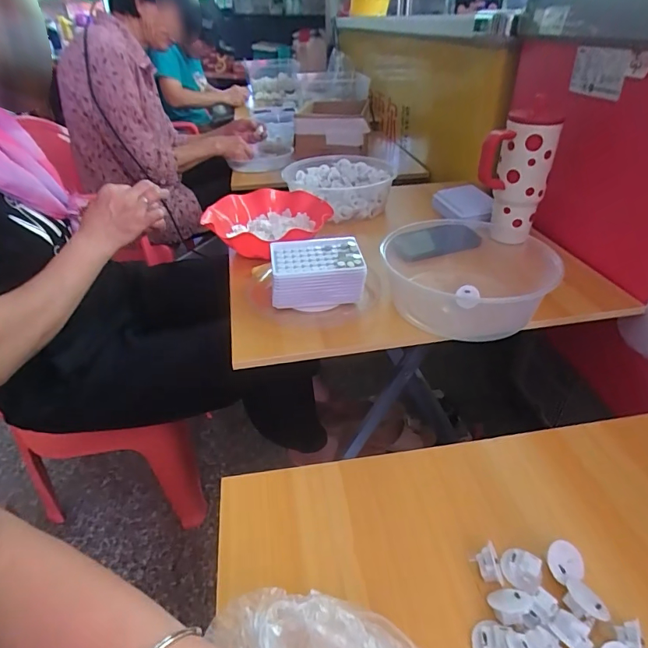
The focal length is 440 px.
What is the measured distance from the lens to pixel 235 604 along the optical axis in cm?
32.9

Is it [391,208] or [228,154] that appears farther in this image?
[228,154]

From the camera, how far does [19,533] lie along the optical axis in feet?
1.017

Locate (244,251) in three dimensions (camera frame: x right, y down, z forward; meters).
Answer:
(-0.141, -0.129, 0.774)

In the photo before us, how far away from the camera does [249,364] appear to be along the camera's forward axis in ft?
1.862

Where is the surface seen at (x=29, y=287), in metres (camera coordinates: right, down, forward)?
(-0.434, -0.055, 0.647)

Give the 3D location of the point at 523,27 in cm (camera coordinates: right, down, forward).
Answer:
(53.7, -79.7, 117.8)

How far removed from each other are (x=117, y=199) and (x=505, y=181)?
0.707 meters

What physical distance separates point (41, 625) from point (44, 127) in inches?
106.49

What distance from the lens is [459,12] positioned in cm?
195.8

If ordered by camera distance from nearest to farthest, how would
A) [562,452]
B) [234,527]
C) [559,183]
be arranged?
[234,527] < [562,452] < [559,183]

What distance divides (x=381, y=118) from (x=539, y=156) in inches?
69.29

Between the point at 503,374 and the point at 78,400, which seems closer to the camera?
the point at 78,400

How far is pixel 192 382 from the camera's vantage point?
69.3 cm

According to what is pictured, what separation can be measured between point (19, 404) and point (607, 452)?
86.1 cm

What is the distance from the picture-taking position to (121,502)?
1.046 m

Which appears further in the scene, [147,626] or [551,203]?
[551,203]

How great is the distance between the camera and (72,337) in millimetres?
748

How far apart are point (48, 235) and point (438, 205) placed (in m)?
0.834

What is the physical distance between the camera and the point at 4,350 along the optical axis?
60.4 cm

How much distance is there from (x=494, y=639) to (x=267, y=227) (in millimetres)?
758

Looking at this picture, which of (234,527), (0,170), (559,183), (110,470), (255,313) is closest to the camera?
(234,527)

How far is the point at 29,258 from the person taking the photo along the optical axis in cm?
72.1
